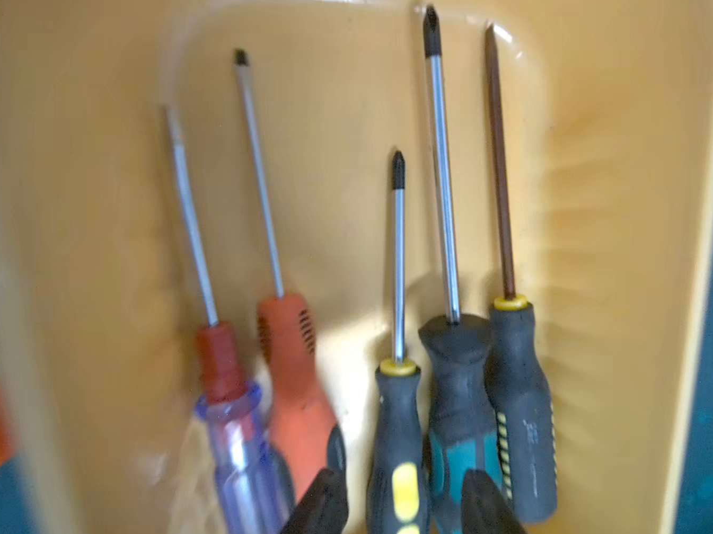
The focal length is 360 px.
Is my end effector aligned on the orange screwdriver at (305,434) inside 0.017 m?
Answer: no
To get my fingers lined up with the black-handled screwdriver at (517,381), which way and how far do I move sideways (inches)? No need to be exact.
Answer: 2 in to the right
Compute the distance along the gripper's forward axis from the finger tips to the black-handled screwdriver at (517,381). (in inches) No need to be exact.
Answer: about 2 in
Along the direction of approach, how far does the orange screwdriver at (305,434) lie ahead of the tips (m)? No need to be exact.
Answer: about 0.03 m
